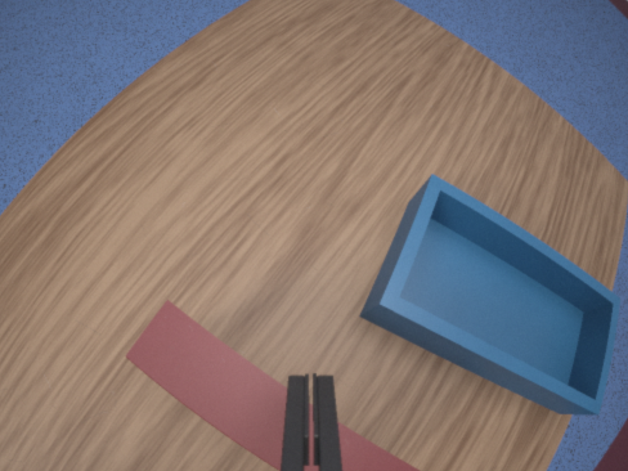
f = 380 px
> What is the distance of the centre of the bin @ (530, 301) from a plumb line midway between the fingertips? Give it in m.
0.144
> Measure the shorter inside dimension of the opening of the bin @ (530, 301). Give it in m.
0.071
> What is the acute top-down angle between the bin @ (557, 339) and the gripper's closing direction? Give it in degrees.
27
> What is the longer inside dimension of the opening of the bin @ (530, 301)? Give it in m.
0.156
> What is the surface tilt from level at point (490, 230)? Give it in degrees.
90
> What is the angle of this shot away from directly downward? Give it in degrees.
23
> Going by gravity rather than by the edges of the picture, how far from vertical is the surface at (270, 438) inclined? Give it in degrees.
90
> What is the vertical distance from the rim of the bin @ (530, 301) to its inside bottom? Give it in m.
0.032
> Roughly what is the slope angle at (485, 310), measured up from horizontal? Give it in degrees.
0
